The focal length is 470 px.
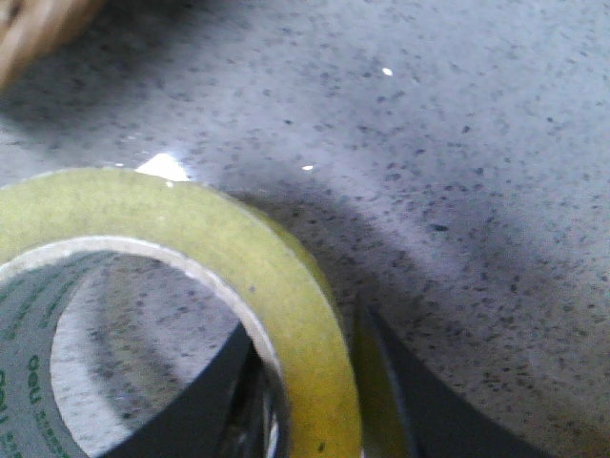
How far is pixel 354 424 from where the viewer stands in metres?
0.103

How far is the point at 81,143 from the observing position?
185 mm

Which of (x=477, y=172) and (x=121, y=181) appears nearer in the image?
(x=121, y=181)

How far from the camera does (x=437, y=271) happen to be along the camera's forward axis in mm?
179

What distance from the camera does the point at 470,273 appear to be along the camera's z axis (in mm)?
178

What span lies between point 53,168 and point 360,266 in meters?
0.126

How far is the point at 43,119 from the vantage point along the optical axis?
18.6 centimetres

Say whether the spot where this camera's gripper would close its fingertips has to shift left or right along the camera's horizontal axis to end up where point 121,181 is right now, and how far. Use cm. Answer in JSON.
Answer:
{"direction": "left", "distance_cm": 4.3}

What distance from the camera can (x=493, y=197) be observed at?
0.177 meters

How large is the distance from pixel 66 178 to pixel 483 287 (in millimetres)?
145

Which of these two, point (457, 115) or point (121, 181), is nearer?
point (121, 181)

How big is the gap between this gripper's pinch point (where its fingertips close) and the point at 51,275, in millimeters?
68

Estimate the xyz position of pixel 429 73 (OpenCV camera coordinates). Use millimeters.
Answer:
(48, -54, 178)

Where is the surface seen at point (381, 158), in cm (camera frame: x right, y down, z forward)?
(3.0, -2.3, 17.9)

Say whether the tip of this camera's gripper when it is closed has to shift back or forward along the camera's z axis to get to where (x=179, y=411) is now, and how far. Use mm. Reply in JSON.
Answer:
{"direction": "back", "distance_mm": 43}

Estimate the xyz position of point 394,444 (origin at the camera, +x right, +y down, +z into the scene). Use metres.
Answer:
(0.014, 0.035, 0.073)

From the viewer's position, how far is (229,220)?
4.12 inches

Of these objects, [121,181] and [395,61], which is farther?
[395,61]

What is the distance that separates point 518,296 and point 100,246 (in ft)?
0.482

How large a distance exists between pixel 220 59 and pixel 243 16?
18mm

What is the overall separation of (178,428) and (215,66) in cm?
14.5

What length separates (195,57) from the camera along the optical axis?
0.599ft

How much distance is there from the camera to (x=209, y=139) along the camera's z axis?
0.599 ft

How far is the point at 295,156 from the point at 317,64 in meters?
0.036

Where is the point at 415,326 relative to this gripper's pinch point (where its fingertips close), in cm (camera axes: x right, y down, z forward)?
(4.0, 0.9, 6.3)
